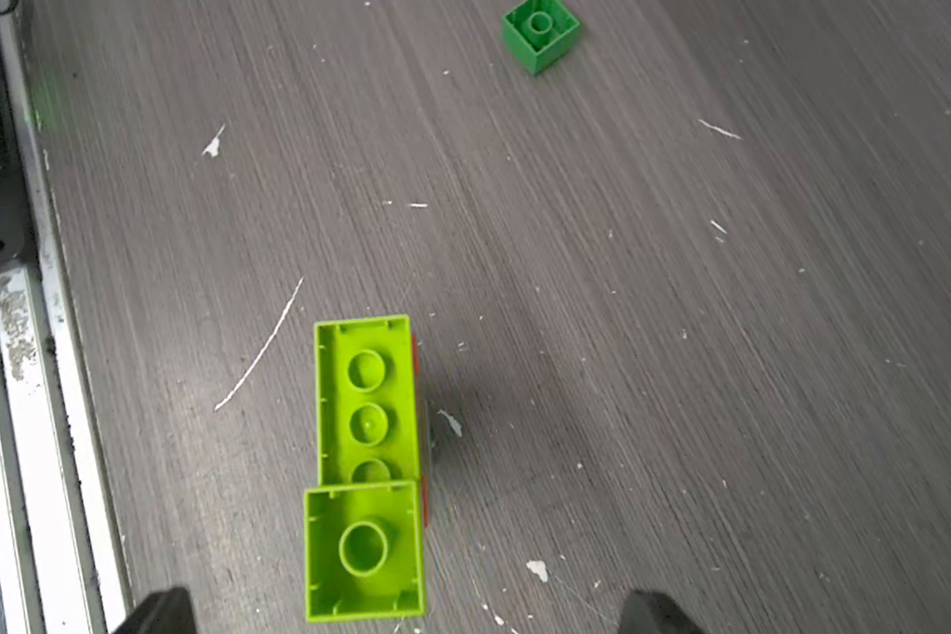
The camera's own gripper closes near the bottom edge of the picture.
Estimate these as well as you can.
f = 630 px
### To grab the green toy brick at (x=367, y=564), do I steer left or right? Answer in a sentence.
The green toy brick at (x=367, y=564) is positioned to the gripper's left.

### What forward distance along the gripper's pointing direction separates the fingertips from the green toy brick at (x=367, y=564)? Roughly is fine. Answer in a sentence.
The approach depth from the fingertips to the green toy brick at (x=367, y=564) is about 6 centimetres.

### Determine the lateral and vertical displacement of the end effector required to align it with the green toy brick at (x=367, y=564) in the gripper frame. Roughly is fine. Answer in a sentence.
In the tool frame, pointing the fingers straight at the green toy brick at (x=367, y=564) calls for a shift of 1 centimetre left and 6 centimetres down.

